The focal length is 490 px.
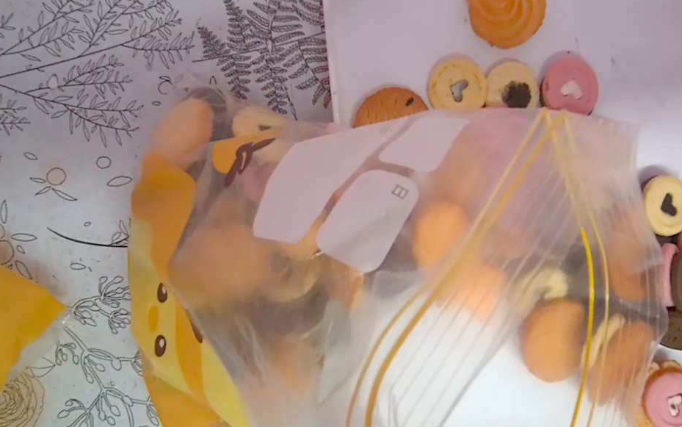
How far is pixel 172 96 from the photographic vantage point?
0.835 ft

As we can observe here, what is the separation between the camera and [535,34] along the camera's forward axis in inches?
9.68

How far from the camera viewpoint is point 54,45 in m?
0.255

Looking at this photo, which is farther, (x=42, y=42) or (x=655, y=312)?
(x=42, y=42)

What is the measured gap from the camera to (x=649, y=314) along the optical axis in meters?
0.233

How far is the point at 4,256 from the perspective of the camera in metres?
0.260

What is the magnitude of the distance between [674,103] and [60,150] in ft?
1.038

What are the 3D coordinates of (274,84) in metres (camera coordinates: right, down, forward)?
(-0.032, -0.061, 0.253)

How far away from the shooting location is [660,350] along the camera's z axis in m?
0.249

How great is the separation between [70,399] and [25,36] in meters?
0.164

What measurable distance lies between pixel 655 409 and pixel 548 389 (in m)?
0.057

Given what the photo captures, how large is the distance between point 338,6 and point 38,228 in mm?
175

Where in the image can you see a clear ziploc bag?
(410, 265)

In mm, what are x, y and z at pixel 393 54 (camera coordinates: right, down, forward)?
(28, -76, 248)

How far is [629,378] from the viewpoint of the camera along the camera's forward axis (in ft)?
0.783

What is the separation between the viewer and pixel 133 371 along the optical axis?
0.260 meters
